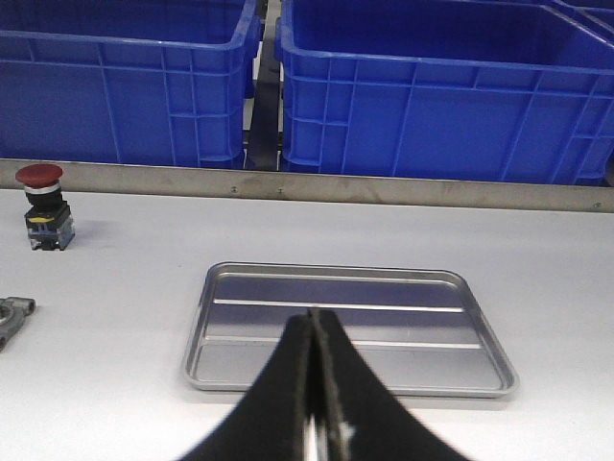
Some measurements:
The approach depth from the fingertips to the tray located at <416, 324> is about 9.4 inches.
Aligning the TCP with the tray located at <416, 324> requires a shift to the right.
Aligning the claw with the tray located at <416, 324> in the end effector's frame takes 3.5 inches right and 5.8 inches down.
